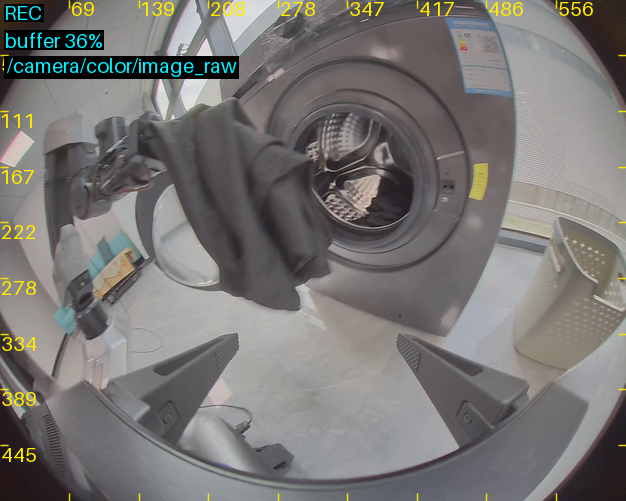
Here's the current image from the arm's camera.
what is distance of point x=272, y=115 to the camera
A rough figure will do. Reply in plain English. 0.31 m.
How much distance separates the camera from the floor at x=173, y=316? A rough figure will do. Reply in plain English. About 0.87 m.
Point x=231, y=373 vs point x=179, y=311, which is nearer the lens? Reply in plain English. The nearer one is point x=231, y=373.
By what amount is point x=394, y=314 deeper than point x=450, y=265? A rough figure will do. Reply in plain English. Point x=394, y=314 sits 0.21 m further back.
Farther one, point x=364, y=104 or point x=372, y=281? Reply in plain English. Point x=372, y=281, I'd say.
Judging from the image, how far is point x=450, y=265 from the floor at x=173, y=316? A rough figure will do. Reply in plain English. It comes to 1.39 m.
